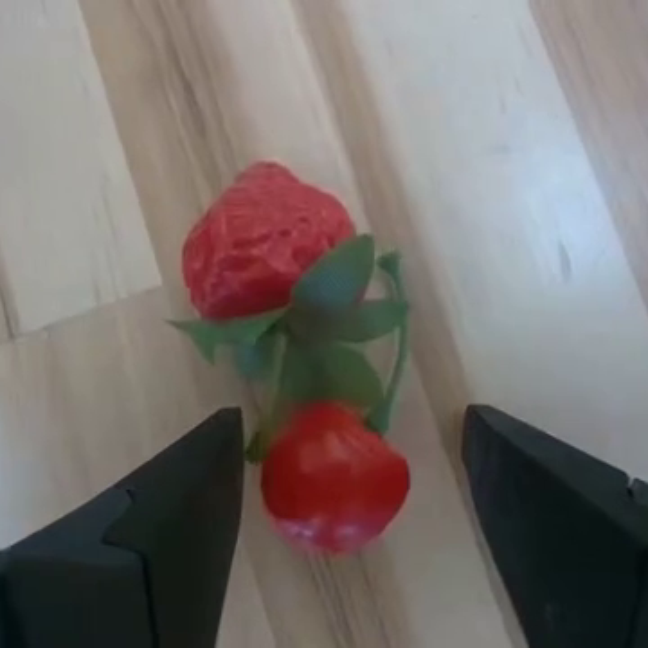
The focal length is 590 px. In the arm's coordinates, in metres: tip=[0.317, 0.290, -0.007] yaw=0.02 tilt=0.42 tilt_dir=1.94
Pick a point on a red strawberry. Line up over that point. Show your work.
Red strawberry: pixel (276, 222)
Going straight down, the gripper lands at: (357, 428)
Error right in the image ≈ -0.011 m
Error up in the image ≈ 0.034 m
Image right, in the arm's axes = (cos(yaw), sin(yaw)) = (cos(0.02), sin(0.02)) = (1.000, 0.020)
Image up, in the arm's axes = (-sin(yaw), cos(yaw)) = (-0.020, 1.000)
Move = error right × image right + error up × image up = -0.011 × (1.000, 0.020) + 0.034 × (-0.020, 1.000) = (-0.012, 0.034) m
New position = tip + move = (0.317, 0.290) + (-0.012, 0.034) = (0.305, 0.324) m
Length of the move = √((-0.012)² + 0.034²) = 0.036 m
Lined up to begin with (within 0.02 m)? 0.036 ≥ 0.02, so no
